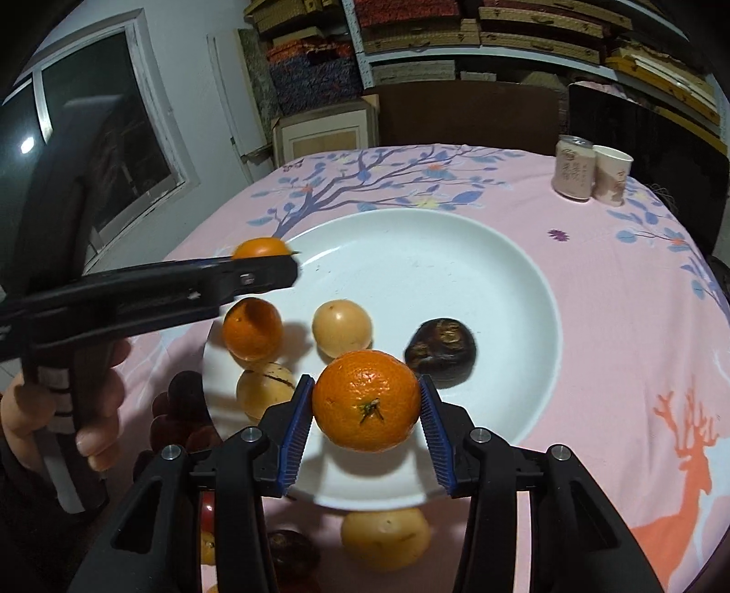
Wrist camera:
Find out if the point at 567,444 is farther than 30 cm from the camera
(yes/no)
no

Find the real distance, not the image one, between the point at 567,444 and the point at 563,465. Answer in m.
approx 0.103 m

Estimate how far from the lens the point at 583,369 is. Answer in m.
It's 0.153 m away.

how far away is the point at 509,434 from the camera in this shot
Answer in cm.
Approximately 11.6 cm.

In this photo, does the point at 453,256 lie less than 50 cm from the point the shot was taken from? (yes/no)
yes

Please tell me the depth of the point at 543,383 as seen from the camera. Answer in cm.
It's 12.7 cm away.

